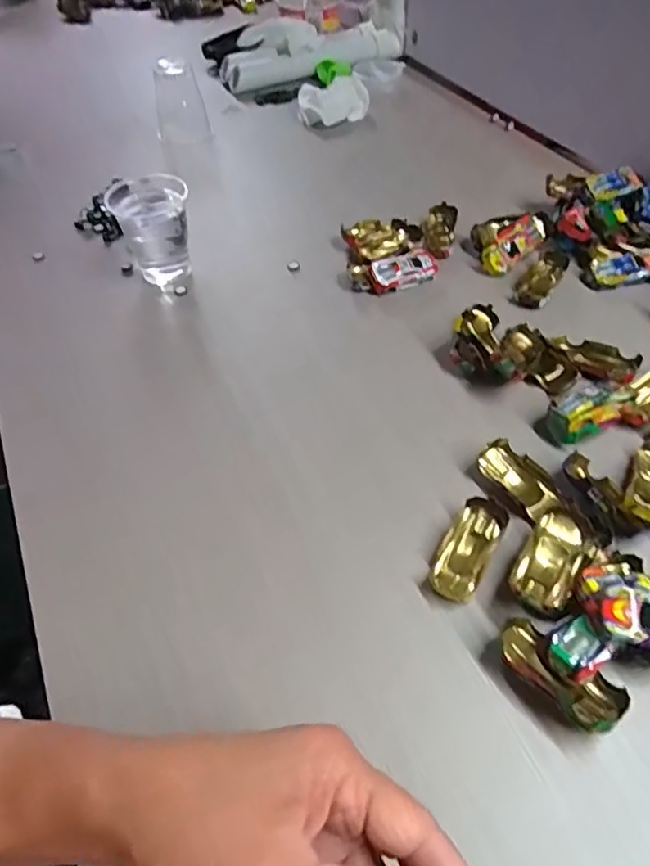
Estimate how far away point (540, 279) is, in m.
0.505
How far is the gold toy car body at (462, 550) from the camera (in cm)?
35.0
